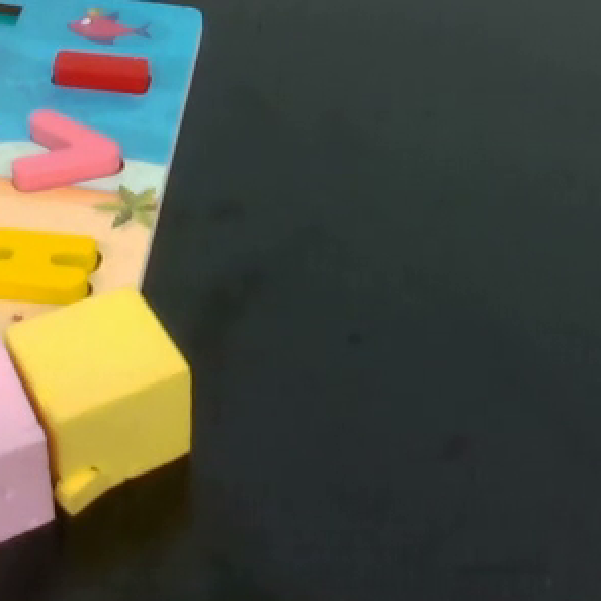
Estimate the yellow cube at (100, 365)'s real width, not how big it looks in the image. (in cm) 3.5
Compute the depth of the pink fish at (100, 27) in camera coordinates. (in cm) 43.7
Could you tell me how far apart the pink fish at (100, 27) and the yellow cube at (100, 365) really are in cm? 18.2
